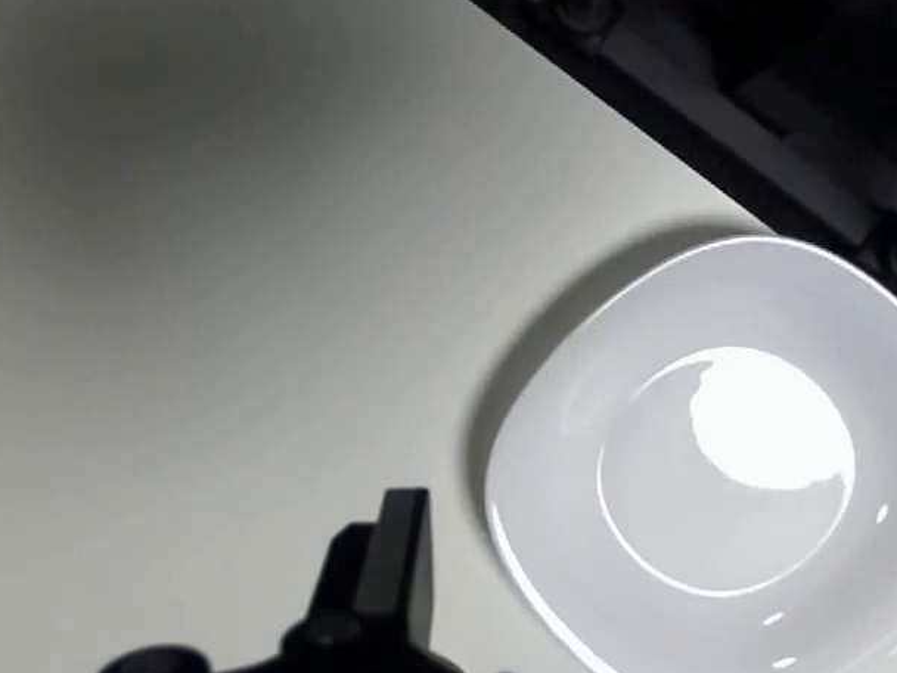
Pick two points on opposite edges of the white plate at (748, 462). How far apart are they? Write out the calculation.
Actual span ≈ 21.1 cm
Edges: (596, 313), (887, 653)
Apparent span = √((887 - 596)² + (653 - 313)²) = 448 px
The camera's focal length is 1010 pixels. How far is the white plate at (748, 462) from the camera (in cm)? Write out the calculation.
Distance from the camera = focal length × actual span / apparent span = 1010 × 21.1 / 448 = 47.6 cm
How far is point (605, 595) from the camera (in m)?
0.488
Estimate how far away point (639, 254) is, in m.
0.468
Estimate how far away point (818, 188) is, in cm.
111.9
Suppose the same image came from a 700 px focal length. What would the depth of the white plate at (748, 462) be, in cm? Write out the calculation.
Distance from the camera = focal length × actual span / apparent span = 700 × 21.1 / 448 = 33.0 cm
